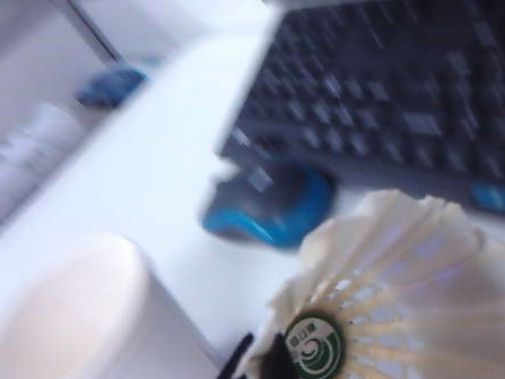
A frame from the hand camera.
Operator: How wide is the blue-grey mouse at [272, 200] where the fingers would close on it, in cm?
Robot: 4.8 centimeters
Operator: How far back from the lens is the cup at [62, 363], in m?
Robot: 0.206 meters
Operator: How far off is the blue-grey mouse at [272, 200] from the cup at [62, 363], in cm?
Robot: 12.9 centimeters
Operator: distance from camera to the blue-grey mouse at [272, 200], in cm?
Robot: 29.5 centimeters
